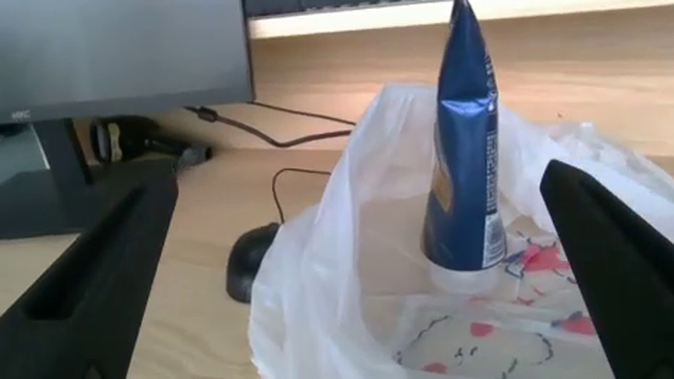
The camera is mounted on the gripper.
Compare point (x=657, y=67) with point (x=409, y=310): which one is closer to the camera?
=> point (x=409, y=310)
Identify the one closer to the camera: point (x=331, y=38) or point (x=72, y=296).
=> point (x=72, y=296)
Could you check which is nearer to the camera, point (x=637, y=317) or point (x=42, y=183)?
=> point (x=637, y=317)
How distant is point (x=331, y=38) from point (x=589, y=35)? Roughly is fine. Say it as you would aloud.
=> two hundred sixty-five millimetres
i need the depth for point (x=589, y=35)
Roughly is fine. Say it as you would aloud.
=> four hundred seventy-four millimetres
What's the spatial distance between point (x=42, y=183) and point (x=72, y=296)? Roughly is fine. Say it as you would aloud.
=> six hundred thirteen millimetres
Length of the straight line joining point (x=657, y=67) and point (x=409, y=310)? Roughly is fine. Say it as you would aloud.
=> three hundred seventy-one millimetres
